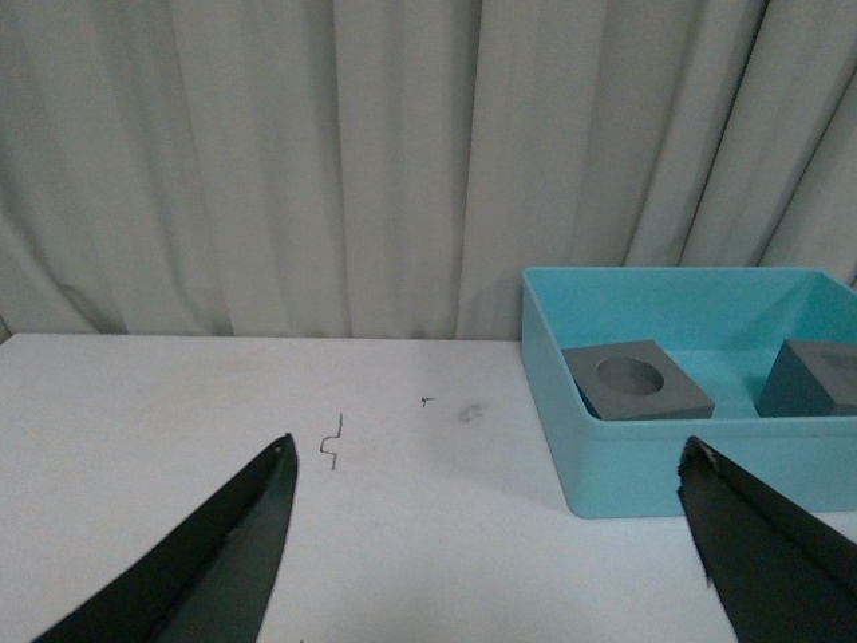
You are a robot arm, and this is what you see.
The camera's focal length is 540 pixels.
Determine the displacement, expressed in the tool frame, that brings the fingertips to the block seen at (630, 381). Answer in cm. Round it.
Right 15 centimeters, down 18 centimeters and forward 27 centimeters
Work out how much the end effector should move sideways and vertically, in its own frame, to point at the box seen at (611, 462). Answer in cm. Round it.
Right 12 centimeters and down 19 centimeters
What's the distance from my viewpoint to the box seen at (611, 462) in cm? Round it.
36 centimeters
